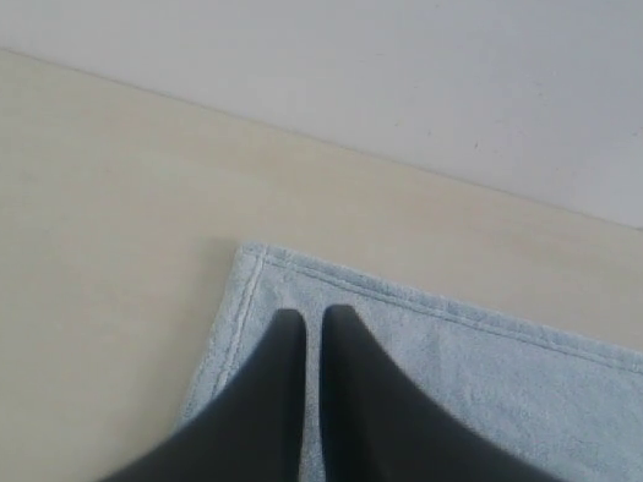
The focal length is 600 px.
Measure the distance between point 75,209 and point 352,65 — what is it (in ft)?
1.036

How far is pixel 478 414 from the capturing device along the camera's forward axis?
1.509ft

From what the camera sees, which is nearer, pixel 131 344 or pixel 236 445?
pixel 236 445

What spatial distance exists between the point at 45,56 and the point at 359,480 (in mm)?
741

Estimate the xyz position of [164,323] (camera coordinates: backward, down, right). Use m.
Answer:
(-0.458, 0.062, -0.119)

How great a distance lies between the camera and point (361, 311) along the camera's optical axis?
1.681ft

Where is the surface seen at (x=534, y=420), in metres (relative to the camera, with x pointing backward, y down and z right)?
(-0.467, 0.135, 0.161)

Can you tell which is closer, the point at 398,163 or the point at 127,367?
the point at 127,367

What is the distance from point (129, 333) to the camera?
1.458 feet

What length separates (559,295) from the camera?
0.592m

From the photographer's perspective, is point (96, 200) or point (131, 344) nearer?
point (131, 344)

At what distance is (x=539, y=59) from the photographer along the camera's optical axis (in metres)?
0.606

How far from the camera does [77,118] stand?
0.636 metres

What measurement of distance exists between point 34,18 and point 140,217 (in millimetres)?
295

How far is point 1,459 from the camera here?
0.358 meters

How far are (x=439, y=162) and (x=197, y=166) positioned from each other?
27.9 centimetres

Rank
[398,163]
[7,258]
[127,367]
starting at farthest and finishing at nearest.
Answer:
[398,163]
[7,258]
[127,367]

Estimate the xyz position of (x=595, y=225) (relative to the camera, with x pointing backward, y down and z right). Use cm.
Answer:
(-70.8, -1.8, 31.8)

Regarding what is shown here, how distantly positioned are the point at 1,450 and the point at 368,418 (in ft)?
1.179

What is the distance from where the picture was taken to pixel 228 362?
0.442 metres

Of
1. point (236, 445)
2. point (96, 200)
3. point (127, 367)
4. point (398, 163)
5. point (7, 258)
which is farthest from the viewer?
point (398, 163)

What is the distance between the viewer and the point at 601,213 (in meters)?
0.718

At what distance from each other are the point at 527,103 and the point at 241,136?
31.3 cm
